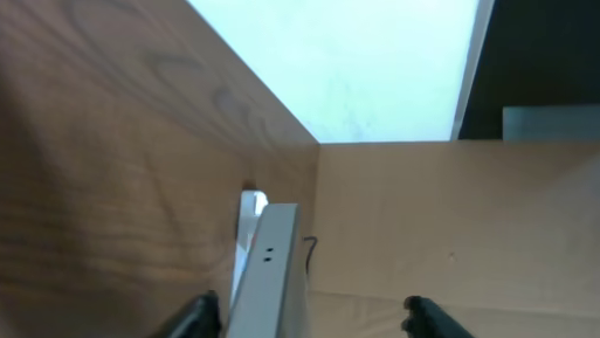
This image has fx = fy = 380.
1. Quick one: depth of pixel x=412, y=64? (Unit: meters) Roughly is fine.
Somewhere near 0.62 meters.
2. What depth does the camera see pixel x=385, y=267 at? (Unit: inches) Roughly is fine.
It's roughly 38 inches from the lens.
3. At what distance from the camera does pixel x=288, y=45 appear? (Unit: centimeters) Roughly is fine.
Roughly 59 centimeters.
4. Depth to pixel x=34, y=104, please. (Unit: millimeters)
The depth is 307 millimeters.
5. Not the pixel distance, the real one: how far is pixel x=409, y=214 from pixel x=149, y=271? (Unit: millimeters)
The distance is about 711 millimeters.
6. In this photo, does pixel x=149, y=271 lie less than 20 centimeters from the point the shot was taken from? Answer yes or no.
No.
